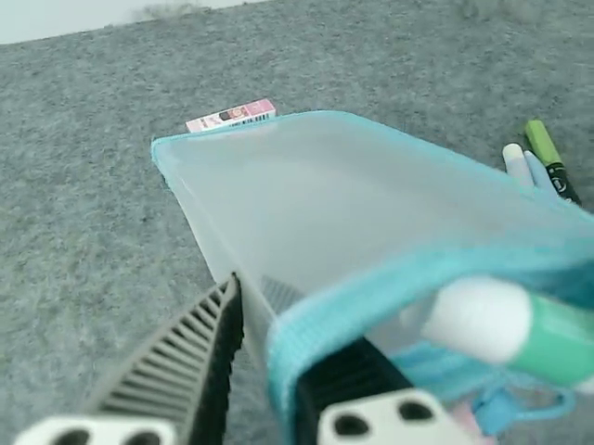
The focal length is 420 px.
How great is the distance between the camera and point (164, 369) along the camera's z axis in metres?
0.09

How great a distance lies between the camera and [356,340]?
92 mm

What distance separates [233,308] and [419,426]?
0.06 meters

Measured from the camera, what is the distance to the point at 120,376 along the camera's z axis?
3.27 inches

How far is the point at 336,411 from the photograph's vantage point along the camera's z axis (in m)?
0.07

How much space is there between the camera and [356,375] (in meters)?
0.08

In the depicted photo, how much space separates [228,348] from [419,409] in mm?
48

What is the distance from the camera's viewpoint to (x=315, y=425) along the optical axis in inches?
2.94

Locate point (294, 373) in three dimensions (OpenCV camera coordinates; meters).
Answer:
(0.001, 0.030, 0.084)

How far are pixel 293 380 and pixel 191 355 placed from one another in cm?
2.3

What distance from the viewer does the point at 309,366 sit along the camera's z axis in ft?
0.28

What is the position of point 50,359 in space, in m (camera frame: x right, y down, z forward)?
(-0.121, 0.069, 0.213)

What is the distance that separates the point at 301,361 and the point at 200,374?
20 millimetres

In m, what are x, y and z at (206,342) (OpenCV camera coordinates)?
(-0.019, 0.027, 0.095)

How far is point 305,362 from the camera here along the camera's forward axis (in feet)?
0.28

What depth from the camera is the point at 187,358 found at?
88mm
